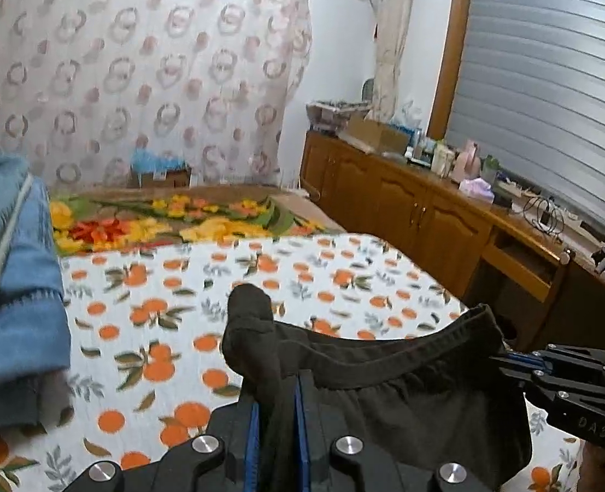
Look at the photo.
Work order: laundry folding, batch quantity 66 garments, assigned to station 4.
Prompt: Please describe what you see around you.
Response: I'm in a room in front of a surface covered with a white cloth printed with oranges and leaves, with a dark garment held up in front of me and some blue denim on the left. A long wooden cabinet with cluttered items on top runs along the right side, under a window with grey blinds. At the back are a brightly flowered cloth and a pale patterned curtain.

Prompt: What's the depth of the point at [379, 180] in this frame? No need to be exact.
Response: roughly 1.79 meters

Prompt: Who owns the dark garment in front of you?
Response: I can't tell who owns it from a photo.

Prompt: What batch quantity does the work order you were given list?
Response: 66 garments.

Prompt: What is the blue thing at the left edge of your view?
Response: A piece of denim clothing.

